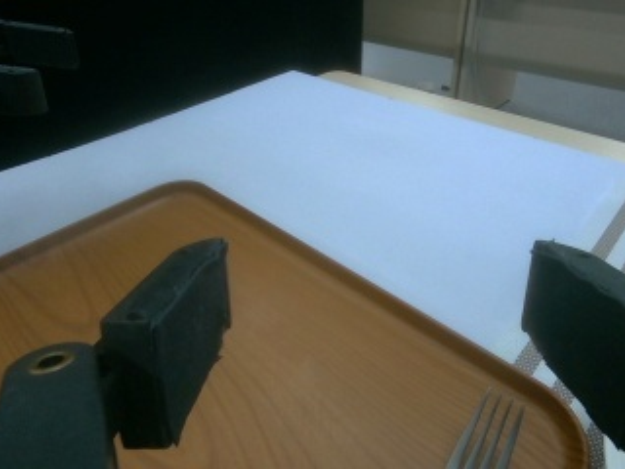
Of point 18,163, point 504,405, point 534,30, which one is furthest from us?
point 534,30

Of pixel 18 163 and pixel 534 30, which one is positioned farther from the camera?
pixel 534 30

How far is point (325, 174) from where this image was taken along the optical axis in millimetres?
407

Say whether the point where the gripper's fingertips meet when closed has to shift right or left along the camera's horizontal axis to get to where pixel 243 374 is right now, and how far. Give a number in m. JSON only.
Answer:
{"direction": "left", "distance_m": 0.054}

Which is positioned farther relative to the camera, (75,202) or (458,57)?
(458,57)

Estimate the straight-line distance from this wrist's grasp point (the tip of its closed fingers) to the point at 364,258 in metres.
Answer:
0.20

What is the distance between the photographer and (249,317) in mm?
273

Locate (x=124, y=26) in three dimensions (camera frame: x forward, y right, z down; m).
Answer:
(0.521, -0.226, -0.250)

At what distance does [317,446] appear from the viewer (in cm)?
20.8

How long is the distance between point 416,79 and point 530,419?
168.8 cm

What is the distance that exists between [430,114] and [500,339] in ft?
1.08

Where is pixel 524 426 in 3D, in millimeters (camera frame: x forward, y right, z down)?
(205, 106, 96)

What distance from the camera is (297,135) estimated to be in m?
0.48

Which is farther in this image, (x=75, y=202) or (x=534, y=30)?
(x=534, y=30)

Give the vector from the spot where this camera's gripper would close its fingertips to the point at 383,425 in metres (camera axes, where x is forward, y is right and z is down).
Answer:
(0.102, 0.021, 0.090)

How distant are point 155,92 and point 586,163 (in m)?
0.53

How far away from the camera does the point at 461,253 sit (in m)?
0.31

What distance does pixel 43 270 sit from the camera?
32.1 cm

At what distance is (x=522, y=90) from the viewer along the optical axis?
1620 mm

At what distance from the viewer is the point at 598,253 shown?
0.986 feet

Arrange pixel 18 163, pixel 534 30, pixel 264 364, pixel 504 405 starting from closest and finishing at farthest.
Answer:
pixel 504 405 < pixel 264 364 < pixel 18 163 < pixel 534 30

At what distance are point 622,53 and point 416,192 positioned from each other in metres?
1.25

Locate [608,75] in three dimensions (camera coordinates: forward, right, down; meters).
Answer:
(1.237, 0.905, -0.487)

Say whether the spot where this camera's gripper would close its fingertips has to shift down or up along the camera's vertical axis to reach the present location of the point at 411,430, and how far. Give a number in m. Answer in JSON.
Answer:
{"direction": "down", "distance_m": 0.092}

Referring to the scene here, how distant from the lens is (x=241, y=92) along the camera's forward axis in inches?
23.01

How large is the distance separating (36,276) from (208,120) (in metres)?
0.27

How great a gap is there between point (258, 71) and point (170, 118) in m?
0.22
